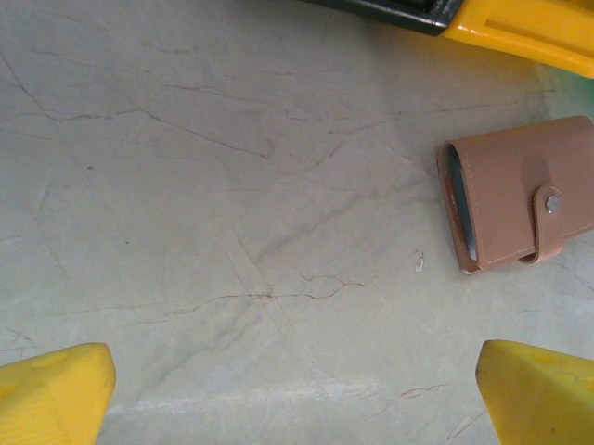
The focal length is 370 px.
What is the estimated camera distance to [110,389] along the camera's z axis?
93 millimetres

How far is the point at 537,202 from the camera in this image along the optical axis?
8.06 inches

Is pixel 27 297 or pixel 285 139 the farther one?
pixel 285 139

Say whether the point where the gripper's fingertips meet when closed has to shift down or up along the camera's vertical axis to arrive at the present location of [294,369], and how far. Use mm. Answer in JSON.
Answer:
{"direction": "down", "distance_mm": 37}

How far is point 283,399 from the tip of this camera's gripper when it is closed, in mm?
98

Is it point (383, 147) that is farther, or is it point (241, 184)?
point (383, 147)

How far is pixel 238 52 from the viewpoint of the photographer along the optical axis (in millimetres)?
175

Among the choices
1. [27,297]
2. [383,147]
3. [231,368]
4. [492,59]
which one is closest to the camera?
[27,297]

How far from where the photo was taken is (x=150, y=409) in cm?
15.7

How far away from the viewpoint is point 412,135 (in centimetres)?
20.7

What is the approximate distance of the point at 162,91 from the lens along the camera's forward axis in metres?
0.163

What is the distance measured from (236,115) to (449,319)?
164 mm

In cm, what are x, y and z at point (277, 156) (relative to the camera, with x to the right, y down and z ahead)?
(-0.7, -3.3, 18.0)

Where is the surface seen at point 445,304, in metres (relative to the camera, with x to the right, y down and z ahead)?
(0.089, 0.047, 0.211)

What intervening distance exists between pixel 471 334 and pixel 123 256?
19.6 cm

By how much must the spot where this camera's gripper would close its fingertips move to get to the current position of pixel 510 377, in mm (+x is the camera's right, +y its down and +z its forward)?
(48, -1, -12)

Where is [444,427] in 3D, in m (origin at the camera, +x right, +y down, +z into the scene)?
(0.088, 0.117, 0.207)

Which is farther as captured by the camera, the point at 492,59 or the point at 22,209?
the point at 492,59

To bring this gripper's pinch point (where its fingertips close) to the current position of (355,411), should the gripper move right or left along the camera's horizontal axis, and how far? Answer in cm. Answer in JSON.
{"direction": "right", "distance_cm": 3.2}

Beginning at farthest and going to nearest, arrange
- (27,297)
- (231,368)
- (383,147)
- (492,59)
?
1. (492,59)
2. (383,147)
3. (231,368)
4. (27,297)

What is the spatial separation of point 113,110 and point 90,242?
0.057 metres

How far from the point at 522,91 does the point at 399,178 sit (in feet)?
0.377

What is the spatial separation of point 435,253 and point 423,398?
3.22 inches

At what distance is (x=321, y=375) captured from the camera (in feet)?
0.603

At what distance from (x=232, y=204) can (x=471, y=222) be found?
12.9cm

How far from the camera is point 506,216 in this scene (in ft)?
0.663

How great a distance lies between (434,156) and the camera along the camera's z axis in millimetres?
211
